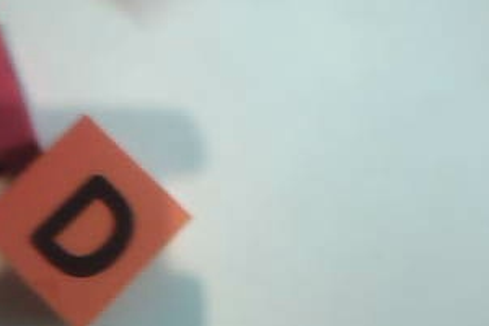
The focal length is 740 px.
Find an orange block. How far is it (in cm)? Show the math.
Location: (82, 222)
Edges: (24, 280), (138, 166)
Span in pixels = √((138 - 24)² + (280 - 166)²) = 161 px
Physical span ≈ 5.1 cm
Distance = focal length × physical span / span in pixels = 740 × 5.1 / 161 = 23.4 cm
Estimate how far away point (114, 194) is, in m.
0.238
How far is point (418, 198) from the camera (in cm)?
29.5
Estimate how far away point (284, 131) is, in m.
0.297
